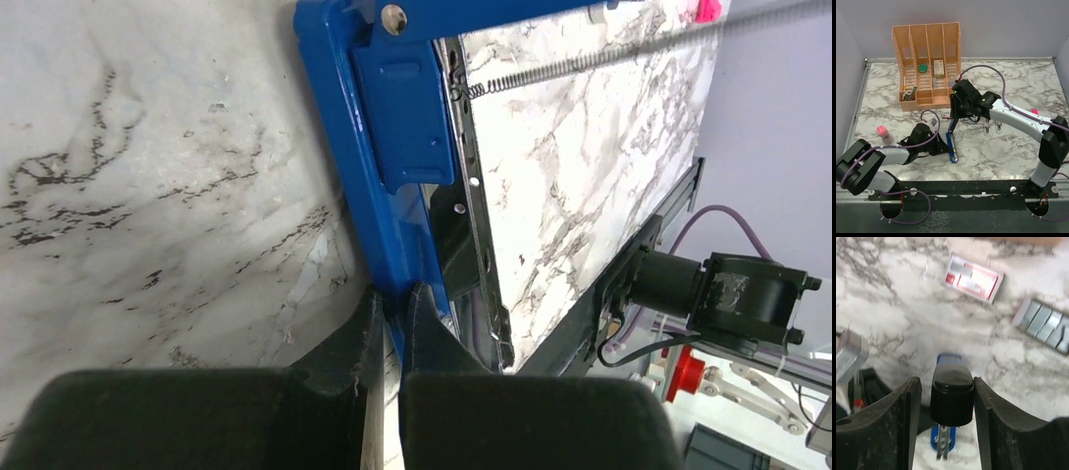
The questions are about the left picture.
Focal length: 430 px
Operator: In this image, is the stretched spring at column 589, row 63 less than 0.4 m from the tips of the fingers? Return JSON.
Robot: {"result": true}
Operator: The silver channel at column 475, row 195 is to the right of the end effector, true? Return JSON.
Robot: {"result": true}
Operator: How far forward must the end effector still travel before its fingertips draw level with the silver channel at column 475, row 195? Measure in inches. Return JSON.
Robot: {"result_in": 0.7}
